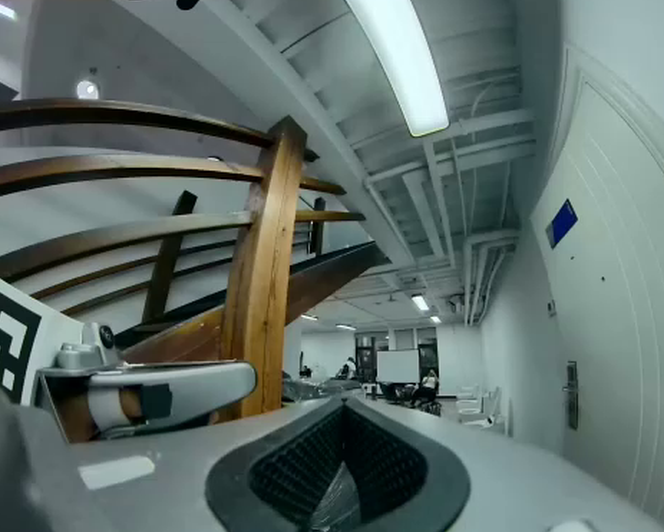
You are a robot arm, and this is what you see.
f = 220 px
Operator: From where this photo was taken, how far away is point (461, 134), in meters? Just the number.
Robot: 0.881
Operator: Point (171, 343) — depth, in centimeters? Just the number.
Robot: 48.8
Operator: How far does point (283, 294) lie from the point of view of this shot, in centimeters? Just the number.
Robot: 68.6
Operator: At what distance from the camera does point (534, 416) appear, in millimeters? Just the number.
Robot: 1091
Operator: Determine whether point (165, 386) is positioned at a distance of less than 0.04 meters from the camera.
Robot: no
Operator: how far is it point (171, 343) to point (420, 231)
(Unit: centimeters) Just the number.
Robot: 222.9
